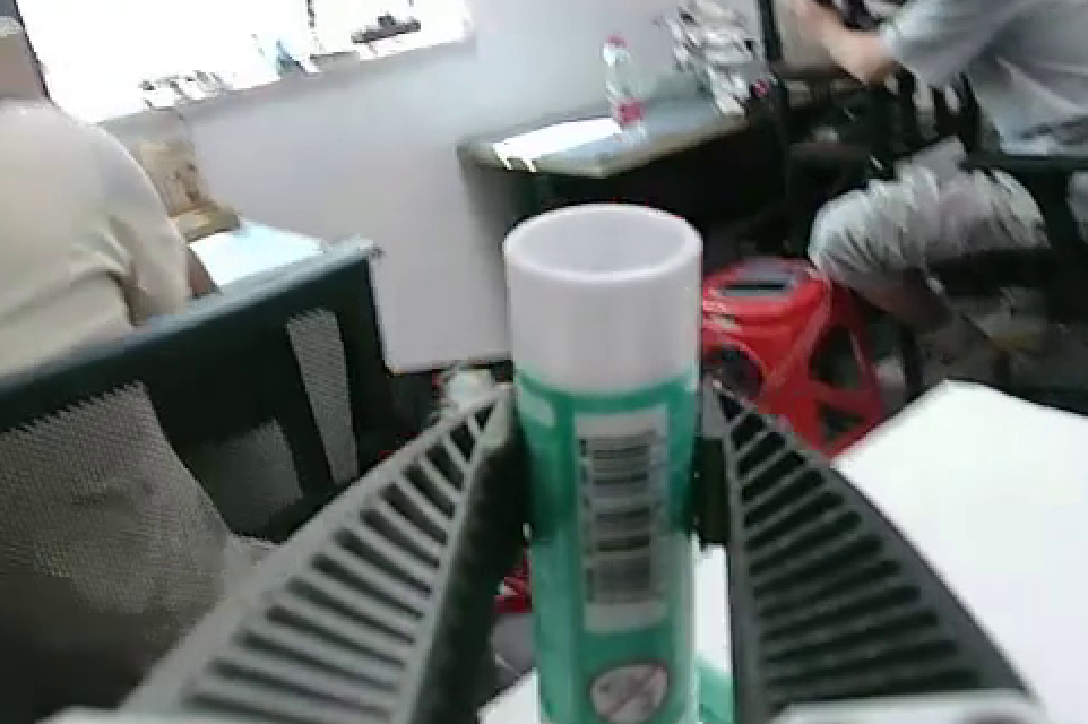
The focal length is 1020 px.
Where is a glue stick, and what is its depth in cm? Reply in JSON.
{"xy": [607, 464], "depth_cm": 11.3}
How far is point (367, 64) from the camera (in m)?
2.45
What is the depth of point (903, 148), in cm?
223.9
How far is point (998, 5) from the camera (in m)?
1.80
